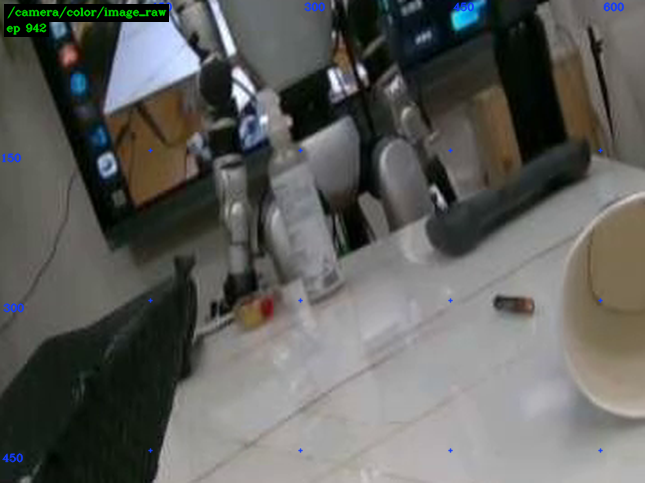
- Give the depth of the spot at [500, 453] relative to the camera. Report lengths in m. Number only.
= 0.32
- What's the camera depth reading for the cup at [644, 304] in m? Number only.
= 0.29
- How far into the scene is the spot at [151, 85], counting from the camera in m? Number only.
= 2.52
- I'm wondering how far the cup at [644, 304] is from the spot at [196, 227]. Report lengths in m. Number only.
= 2.53
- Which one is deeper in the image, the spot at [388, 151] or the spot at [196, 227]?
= spot at [196, 227]
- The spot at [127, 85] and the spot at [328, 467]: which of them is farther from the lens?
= spot at [127, 85]
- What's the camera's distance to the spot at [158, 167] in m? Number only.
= 2.60
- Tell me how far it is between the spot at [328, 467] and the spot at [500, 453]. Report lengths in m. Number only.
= 0.13
